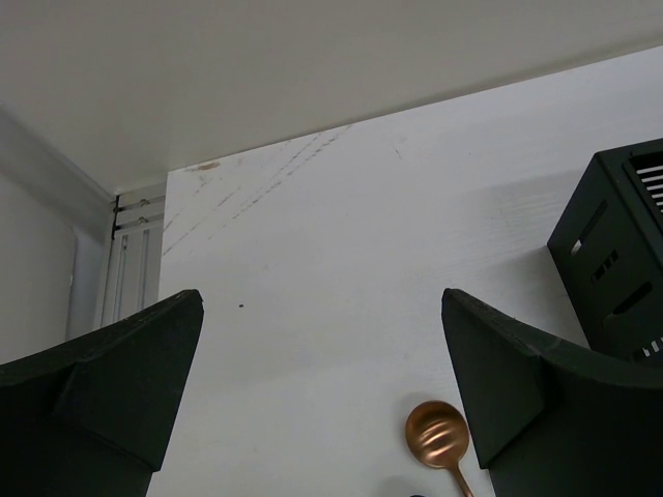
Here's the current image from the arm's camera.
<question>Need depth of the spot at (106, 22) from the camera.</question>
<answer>approximately 36.1 centimetres</answer>
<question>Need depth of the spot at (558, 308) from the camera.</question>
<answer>approximately 35.5 centimetres</answer>
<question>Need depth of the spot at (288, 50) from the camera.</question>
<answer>approximately 41.2 centimetres</answer>
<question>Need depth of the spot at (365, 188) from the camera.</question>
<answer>approximately 45.6 centimetres</answer>
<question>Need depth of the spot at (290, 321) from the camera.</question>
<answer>approximately 39.8 centimetres</answer>
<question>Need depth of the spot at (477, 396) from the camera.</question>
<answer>approximately 11.5 centimetres</answer>
